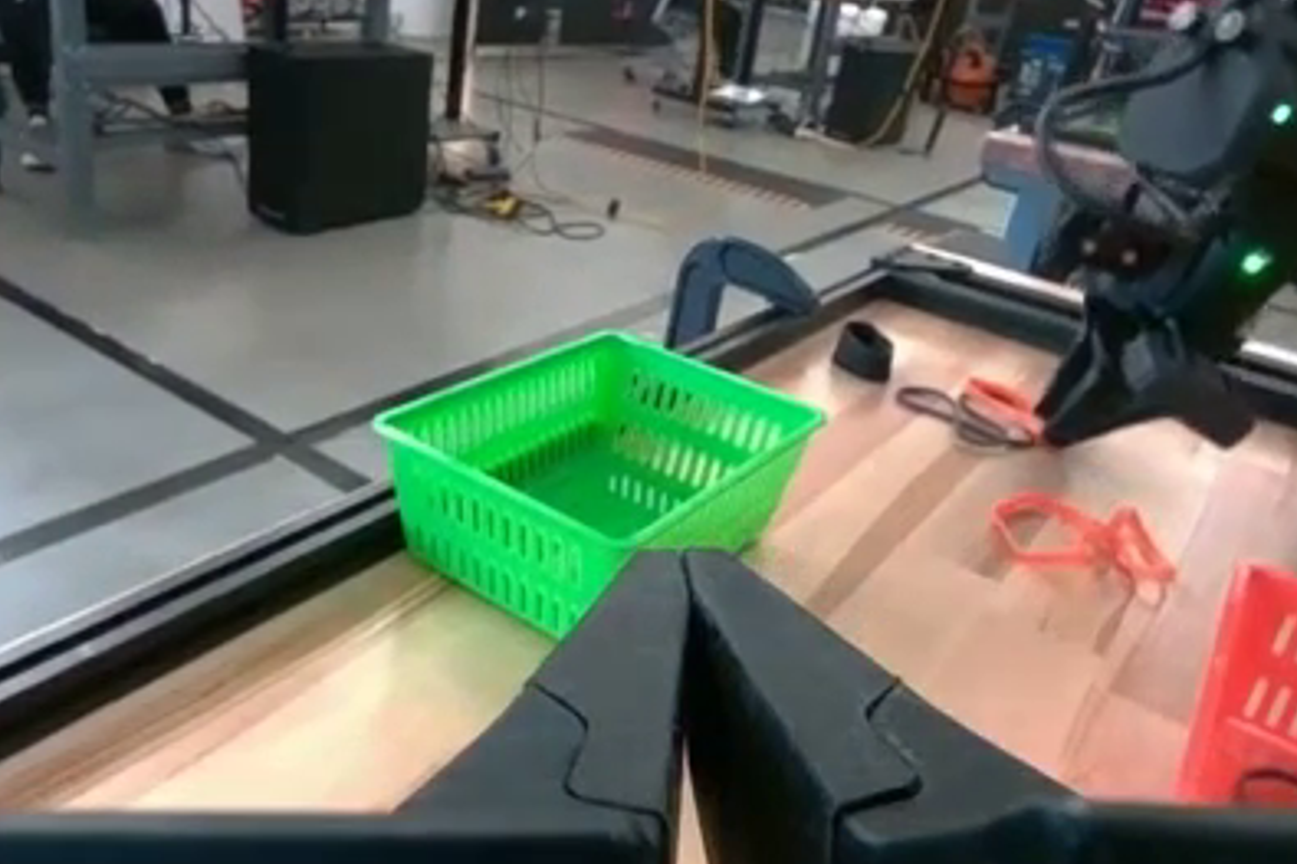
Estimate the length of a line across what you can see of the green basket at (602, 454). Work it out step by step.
True size ≈ 16.5 cm
Opposite edges: (412, 547), (792, 401)
Size in pixels = √((792 - 412)² + (547 - 401)²) = 407 px
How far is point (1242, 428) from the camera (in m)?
0.47
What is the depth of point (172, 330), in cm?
273.2
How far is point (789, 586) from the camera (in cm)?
41.7
